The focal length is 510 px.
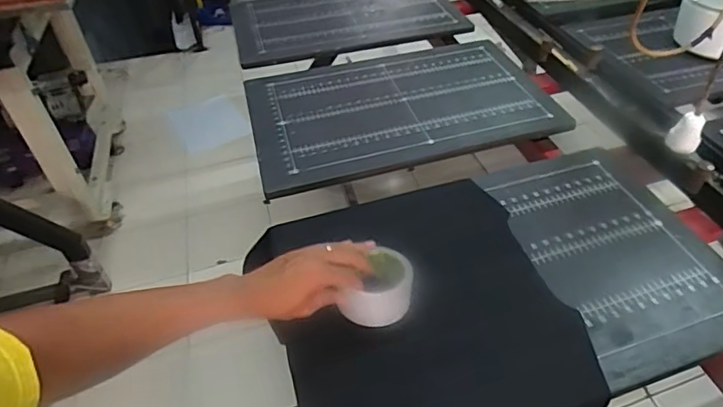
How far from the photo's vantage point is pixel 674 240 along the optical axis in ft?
2.396

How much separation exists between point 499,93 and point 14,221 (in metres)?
1.342

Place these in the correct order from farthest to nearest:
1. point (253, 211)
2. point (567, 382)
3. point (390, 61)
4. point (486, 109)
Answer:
point (253, 211)
point (390, 61)
point (486, 109)
point (567, 382)

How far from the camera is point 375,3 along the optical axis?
136.9 cm

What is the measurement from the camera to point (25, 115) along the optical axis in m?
1.588

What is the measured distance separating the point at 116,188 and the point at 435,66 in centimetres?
135.2

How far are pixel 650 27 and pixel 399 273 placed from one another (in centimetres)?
102.3

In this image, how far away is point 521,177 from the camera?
0.841 metres

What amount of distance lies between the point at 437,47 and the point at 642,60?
46.4cm

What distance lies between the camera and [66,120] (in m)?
2.069

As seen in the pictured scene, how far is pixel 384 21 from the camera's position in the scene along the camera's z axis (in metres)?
1.296

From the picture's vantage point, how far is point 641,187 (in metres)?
0.874

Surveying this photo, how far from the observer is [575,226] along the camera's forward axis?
74.2 cm

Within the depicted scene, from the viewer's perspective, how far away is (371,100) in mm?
1036

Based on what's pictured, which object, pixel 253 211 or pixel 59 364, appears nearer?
pixel 59 364

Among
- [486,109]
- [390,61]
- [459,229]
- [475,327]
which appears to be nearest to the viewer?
[475,327]

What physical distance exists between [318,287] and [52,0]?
1.188m

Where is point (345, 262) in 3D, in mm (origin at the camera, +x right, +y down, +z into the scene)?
(-16, 68, 610)

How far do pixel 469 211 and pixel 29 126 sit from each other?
1.415m

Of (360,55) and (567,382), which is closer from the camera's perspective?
(567,382)

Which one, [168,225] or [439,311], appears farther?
[168,225]

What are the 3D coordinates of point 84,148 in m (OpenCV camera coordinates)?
(-1.090, -0.224, 2.176)

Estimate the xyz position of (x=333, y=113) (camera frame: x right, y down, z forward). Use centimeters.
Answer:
(-5.2, -17.8, 101.3)
